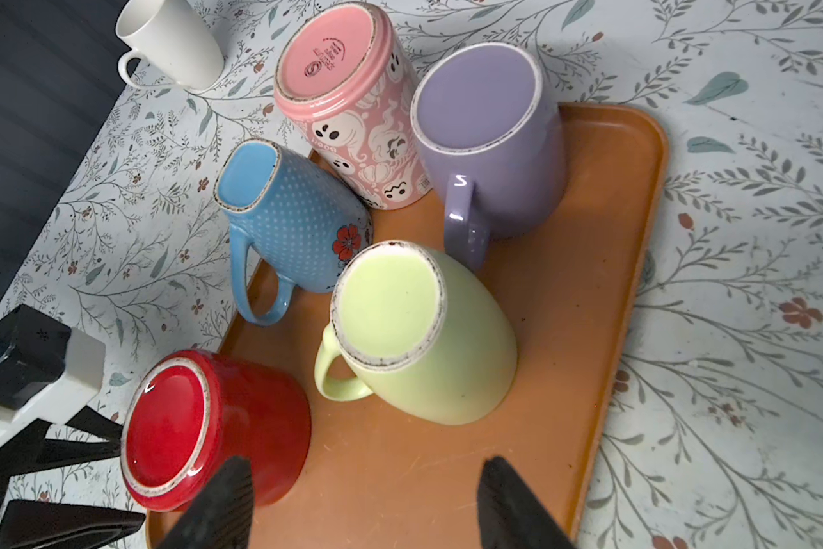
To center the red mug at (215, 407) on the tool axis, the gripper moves 8.1 centimetres to the left and 10.1 centimetres down.
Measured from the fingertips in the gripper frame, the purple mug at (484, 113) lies 6.7 centimetres to the right, 3.7 centimetres up and 17.4 centimetres forward.
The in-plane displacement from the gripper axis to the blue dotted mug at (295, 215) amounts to 4.2 centimetres to the left and 2.7 centimetres down.
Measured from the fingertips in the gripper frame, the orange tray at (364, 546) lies 0.1 centimetres to the right, 18.2 centimetres down and 8.8 centimetres forward.
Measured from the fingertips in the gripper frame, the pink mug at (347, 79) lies 0.8 centimetres to the left, 5.1 centimetres up and 19.4 centimetres forward.
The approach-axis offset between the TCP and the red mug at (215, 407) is 11.3 centimetres.
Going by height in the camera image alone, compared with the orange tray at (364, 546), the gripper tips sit higher.
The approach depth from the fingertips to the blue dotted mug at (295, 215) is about 19.1 centimetres.
